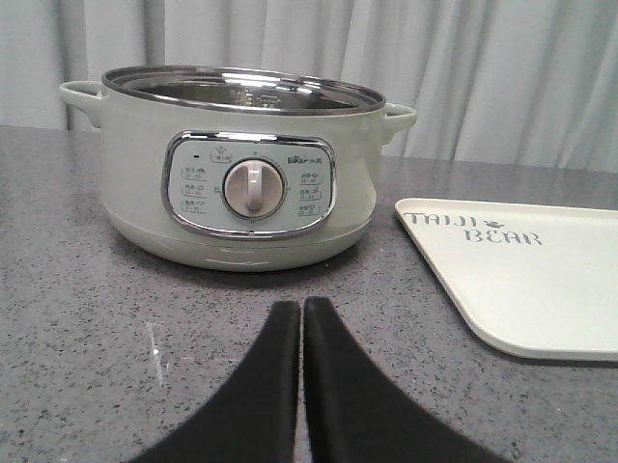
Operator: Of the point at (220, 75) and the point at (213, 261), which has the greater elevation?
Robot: The point at (220, 75).
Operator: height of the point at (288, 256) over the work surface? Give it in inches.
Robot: Roughly 1.1 in.
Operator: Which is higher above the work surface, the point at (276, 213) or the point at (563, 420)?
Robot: The point at (276, 213).
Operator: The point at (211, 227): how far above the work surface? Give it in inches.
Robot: Roughly 2.2 in.
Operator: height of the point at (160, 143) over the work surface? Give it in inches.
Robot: Roughly 4.2 in.
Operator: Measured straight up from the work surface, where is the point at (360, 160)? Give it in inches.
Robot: Roughly 3.8 in.
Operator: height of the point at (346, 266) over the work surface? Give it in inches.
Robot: Roughly 0.0 in.
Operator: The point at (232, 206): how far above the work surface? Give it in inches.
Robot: Roughly 2.9 in.
